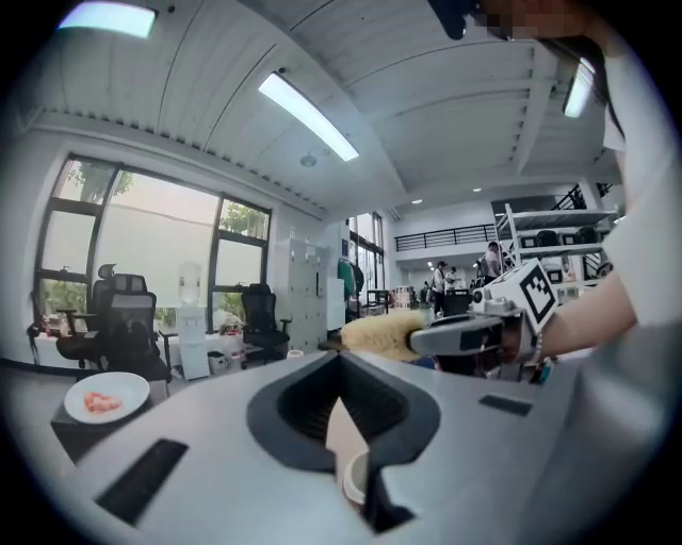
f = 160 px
<question>Distance from the point at 417,250 to the point at 405,148, in metres? Reply in plain English.</question>
<answer>Roughly 2.90 m.</answer>
<question>Distance from the point at 435,252 to the point at 273,310, in metres? Reply in plain English.</question>
<answer>Roughly 3.98 m.</answer>
<question>Distance from the point at 276,332 to the point at 464,151, in metres? Reply in plain English.</question>
<answer>Roughly 3.61 m.</answer>
<question>If I'm looking through this camera, how far away is the point at 276,332, in metres? Reply in plain English.</question>
<answer>The point at 276,332 sits about 2.08 m away.</answer>
<question>What is the distance between the camera and the point at 293,238, in metres? Reply in plain English.</question>
<answer>I'd say 2.40 m.</answer>
